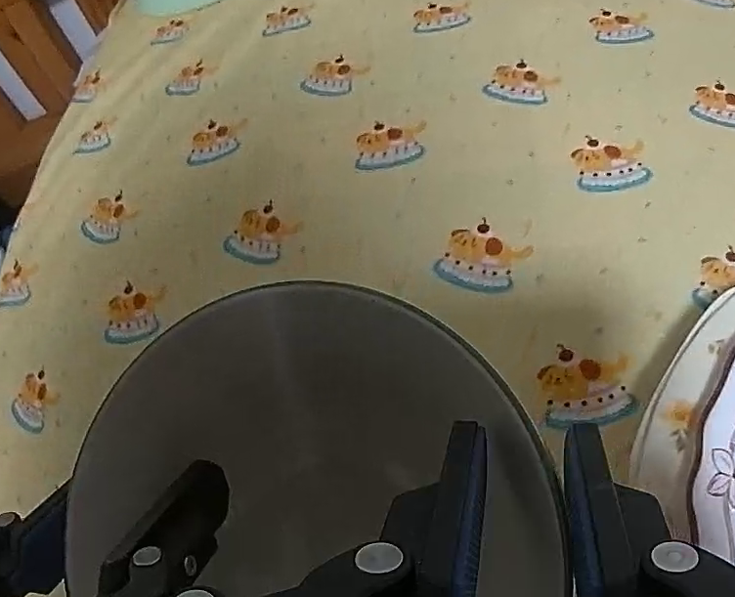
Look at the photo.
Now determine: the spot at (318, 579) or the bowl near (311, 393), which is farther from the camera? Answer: The bowl near (311, 393) is the farther one.
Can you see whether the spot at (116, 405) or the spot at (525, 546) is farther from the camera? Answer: The spot at (116, 405) is further away.
